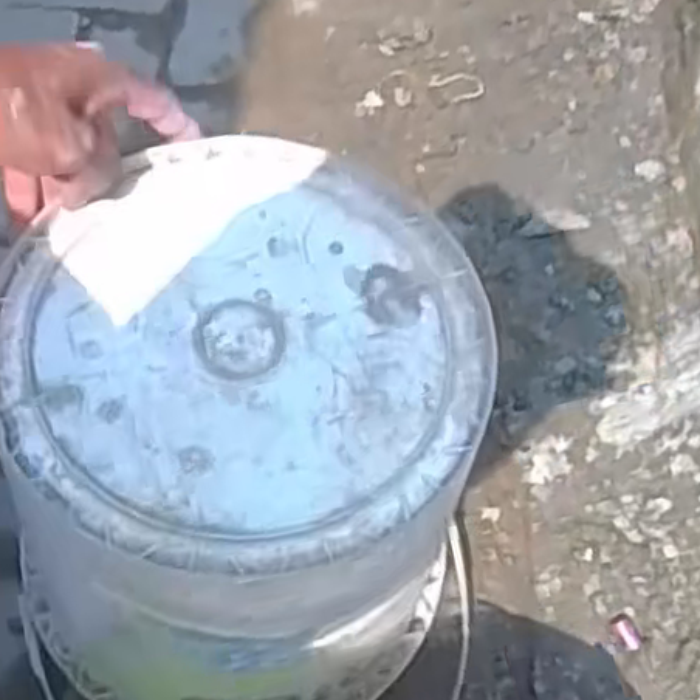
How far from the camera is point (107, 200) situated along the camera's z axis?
0.562 meters

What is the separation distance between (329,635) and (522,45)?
0.748 metres

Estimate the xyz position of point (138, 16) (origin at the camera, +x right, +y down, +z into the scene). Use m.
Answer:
(-0.233, -0.366, 1.157)

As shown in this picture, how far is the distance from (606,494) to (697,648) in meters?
0.134

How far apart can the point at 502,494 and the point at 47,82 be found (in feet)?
1.713

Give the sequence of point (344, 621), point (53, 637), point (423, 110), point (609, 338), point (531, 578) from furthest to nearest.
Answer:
point (423, 110) → point (609, 338) → point (531, 578) → point (53, 637) → point (344, 621)

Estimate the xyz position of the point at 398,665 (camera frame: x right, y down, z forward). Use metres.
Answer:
(0.034, 0.221, 0.729)

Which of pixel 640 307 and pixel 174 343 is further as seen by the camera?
pixel 640 307

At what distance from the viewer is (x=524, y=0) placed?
1.144 meters

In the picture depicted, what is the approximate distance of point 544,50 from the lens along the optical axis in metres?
1.106

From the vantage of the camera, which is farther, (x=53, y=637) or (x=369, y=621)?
(x=53, y=637)

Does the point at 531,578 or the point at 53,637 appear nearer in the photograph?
the point at 53,637

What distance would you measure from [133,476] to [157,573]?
0.155 feet

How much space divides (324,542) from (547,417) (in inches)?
17.67

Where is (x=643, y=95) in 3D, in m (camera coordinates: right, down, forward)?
(0.283, -0.246, 1.056)

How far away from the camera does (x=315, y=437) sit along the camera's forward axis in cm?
50.3

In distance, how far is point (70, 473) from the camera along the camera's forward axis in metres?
0.478

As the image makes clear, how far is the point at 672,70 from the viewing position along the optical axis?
1.060 meters

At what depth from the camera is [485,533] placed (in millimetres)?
844

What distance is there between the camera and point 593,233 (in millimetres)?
982

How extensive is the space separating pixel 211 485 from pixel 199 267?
0.122 meters

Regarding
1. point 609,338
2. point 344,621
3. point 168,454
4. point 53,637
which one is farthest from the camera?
point 609,338

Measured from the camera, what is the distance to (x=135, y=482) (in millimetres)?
480
